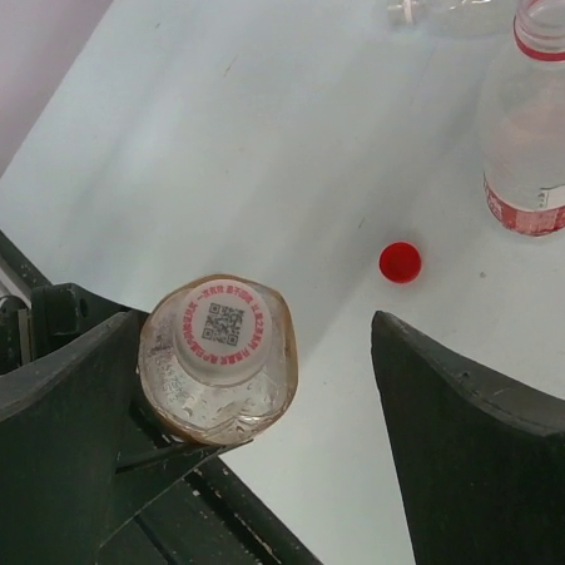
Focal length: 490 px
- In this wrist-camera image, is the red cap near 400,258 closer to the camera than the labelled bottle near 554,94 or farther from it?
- farther
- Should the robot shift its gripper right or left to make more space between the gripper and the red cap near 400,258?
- left
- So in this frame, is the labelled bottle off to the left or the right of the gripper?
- right
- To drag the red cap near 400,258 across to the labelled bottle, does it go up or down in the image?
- up
